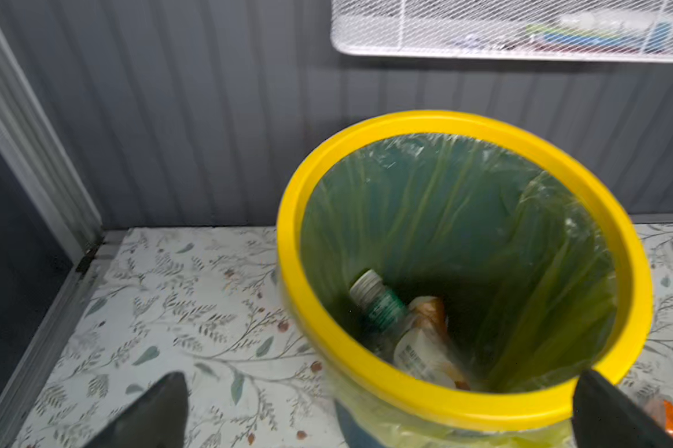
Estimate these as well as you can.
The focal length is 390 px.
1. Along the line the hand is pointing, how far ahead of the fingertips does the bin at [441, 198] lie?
It's 32.3 cm.
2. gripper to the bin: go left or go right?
I'm going with right.
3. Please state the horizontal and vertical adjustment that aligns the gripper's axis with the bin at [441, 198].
You'd move 7.7 cm to the right and 13.7 cm down.
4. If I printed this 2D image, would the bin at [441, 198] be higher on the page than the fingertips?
Yes.
